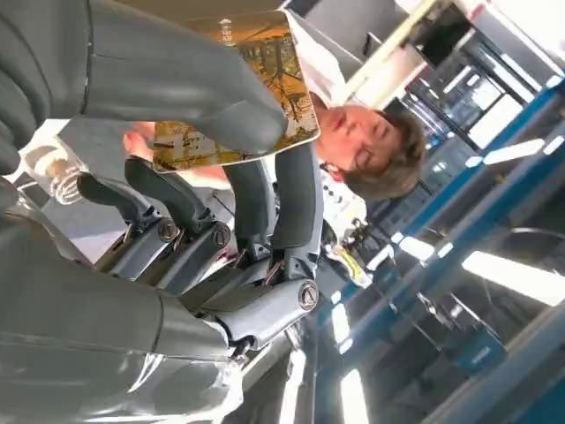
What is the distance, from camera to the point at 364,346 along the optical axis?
4.141 meters

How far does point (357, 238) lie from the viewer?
7.085 feet

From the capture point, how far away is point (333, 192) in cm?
211.7

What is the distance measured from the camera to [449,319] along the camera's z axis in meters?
2.089

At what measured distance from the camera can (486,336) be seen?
2018mm

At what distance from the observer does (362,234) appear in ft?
7.117

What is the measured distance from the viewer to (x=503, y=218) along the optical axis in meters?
3.735

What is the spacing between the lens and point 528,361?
2191mm
